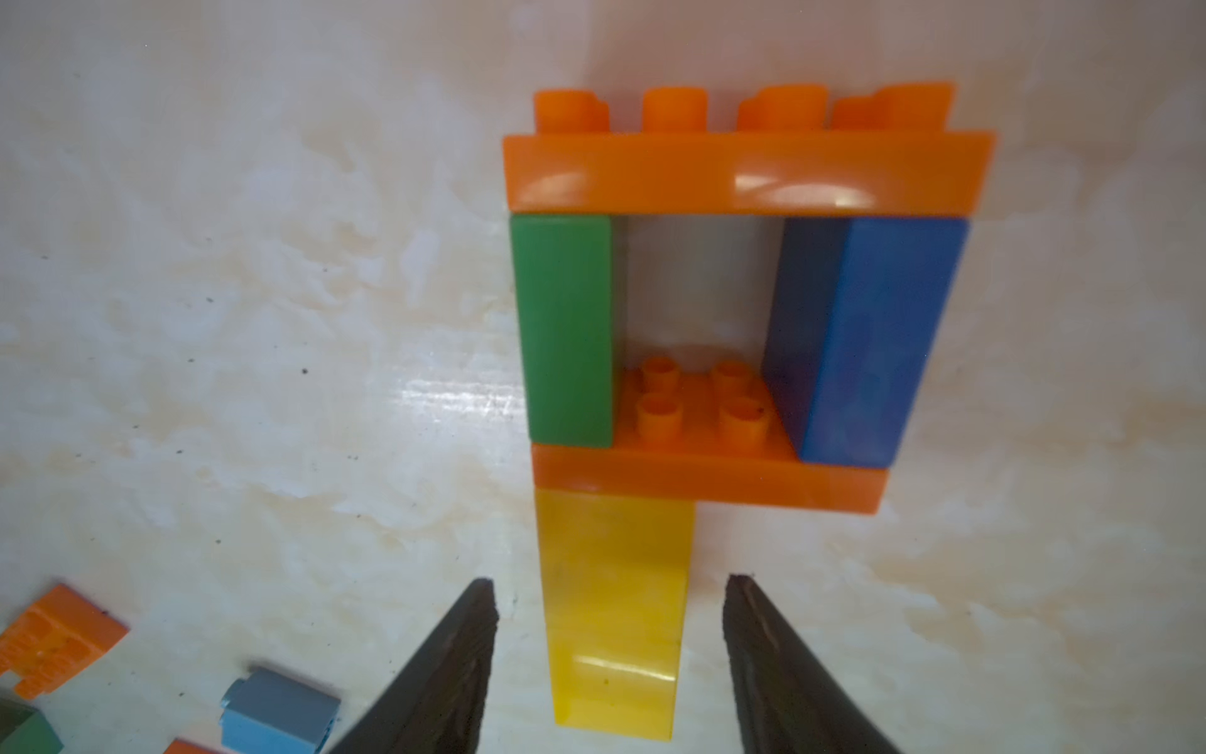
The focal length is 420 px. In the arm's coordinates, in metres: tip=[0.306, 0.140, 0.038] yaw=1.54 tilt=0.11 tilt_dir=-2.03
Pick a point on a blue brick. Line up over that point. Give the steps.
Blue brick: pixel (864, 276)
Going straight down, the gripper lands at: (608, 604)
Error right in the picture ~ 0.037 m
Error up in the picture ~ 0.071 m
Picture right, in the arm's axes = (cos(yaw), sin(yaw)) = (cos(1.54), sin(1.54)) = (0.031, 1.000)
Picture up, in the arm's axes = (-sin(yaw), cos(yaw)) = (-1.000, 0.031)
Move = error right * picture right + error up * picture up = 0.037 * (0.031, 1.000) + 0.071 * (-1.000, 0.031) = (-0.070, 0.039) m
New position = tip + move = (0.306, 0.140) + (-0.070, 0.039) = (0.236, 0.179) m
Length of the move = sqrt((-0.070)**2 + 0.039**2) = 0.080 m
Lined up already (within 0.02 m)? 0.080 >= 0.02, so no
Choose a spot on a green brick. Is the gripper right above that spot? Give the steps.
Green brick: pixel (567, 268)
Going straight down, the gripper lands at: (608, 604)
Error right in the picture ~ -0.006 m
Error up in the picture ~ 0.071 m
Picture right, in the arm's axes = (cos(yaw), sin(yaw)) = (cos(1.54), sin(1.54)) = (0.031, 1.000)
Picture up, in the arm's axes = (-sin(yaw), cos(yaw)) = (-1.000, 0.031)
Move = error right * picture right + error up * picture up = -0.006 * (0.031, 1.000) + 0.071 * (-1.000, 0.031) = (-0.071, -0.004) m
New position = tip + move = (0.306, 0.140) + (-0.071, -0.004) = (0.235, 0.136) m
Length of the move = sqrt((-0.071)**2 + (-0.004)**2) = 0.071 m
Lined up (within 0.02 m)? 0.071 >= 0.02, so no
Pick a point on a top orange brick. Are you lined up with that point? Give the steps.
Top orange brick: pixel (881, 163)
Going straight down, the gripper lands at: (608, 604)
Error right in the picture ~ 0.036 m
Error up in the picture ~ 0.085 m
Picture right, in the arm's axes = (cos(yaw), sin(yaw)) = (cos(1.54), sin(1.54)) = (0.031, 1.000)
Picture up, in the arm's axes = (-sin(yaw), cos(yaw)) = (-1.000, 0.031)
Move = error right * picture right + error up * picture up = 0.036 * (0.031, 1.000) + 0.085 * (-1.000, 0.031) = (-0.084, 0.039) m
New position = tip + move = (0.306, 0.140) + (-0.084, 0.039) = (0.222, 0.179) m
Length of the move = sqrt((-0.084)**2 + 0.039**2) = 0.093 m
Lined up (within 0.02 m)? 0.093 >= 0.02, so no
